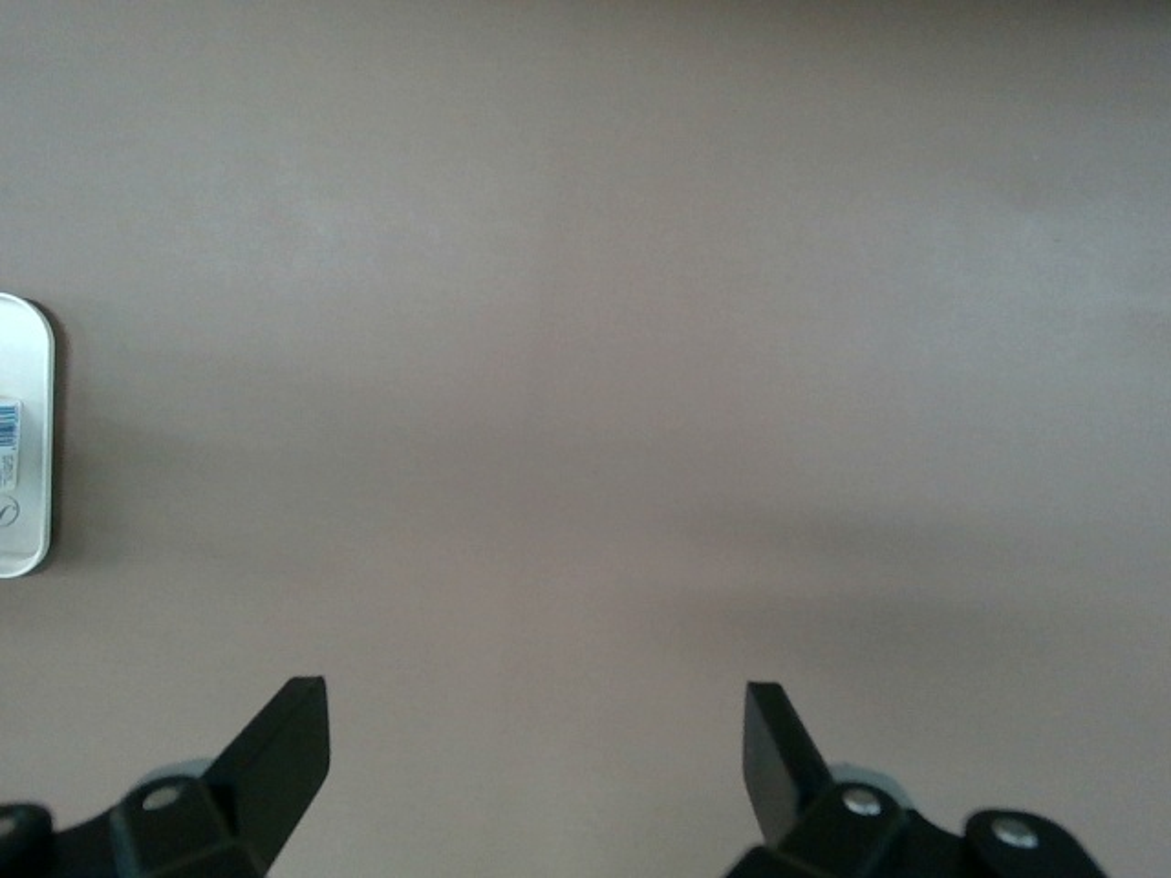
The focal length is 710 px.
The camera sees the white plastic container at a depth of 527 millimeters.
